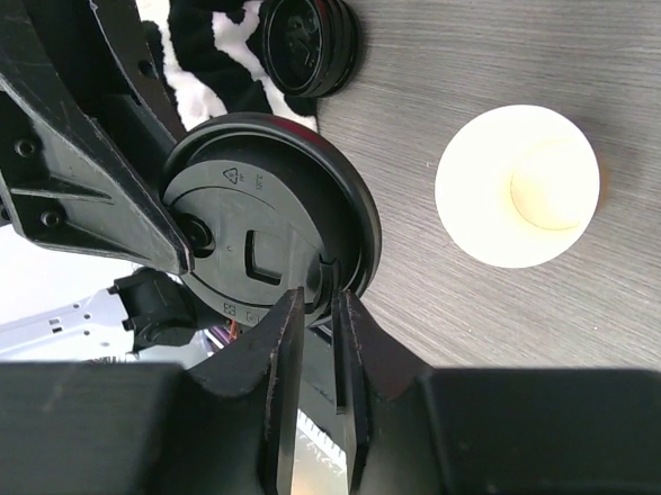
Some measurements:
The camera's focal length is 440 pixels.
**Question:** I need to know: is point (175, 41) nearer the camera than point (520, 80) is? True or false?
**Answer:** false

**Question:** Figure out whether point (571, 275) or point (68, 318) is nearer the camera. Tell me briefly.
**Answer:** Checking point (68, 318) against point (571, 275), the one with less depth is point (571, 275).

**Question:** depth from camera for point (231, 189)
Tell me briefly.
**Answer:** Along the camera's viewing axis, point (231, 189) is 0.148 m out.

